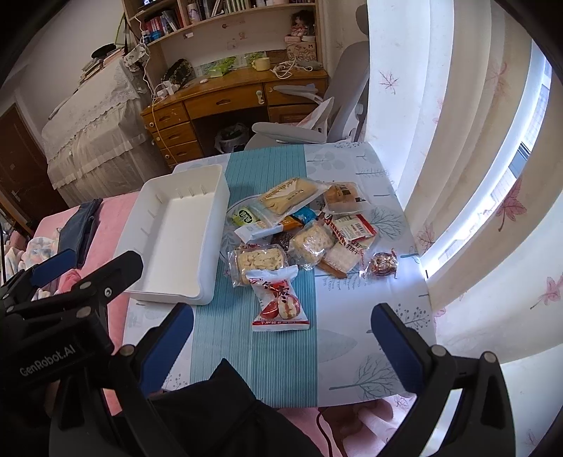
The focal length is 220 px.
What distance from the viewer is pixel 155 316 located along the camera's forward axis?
38.3 centimetres

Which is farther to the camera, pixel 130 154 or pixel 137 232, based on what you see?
pixel 130 154

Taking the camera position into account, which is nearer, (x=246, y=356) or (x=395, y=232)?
(x=246, y=356)

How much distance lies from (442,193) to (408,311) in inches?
8.68

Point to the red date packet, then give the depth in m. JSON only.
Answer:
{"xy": [280, 299], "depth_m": 0.322}

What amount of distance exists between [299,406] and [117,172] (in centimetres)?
184.2

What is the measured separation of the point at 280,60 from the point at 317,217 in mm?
1375

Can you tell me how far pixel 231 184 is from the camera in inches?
21.86

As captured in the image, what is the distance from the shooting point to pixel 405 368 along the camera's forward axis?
7.1 cm

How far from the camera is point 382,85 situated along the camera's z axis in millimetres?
385

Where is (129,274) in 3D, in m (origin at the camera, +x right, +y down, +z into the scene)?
(-0.089, 0.018, 0.101)

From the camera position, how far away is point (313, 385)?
0.296 m

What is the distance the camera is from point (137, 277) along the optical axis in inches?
4.30

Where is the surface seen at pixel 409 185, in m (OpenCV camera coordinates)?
(0.280, -0.125, 0.404)

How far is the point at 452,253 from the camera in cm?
27.6

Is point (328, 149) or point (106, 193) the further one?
point (106, 193)

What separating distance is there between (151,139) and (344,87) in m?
1.373

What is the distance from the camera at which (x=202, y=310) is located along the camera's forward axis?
1.258 ft
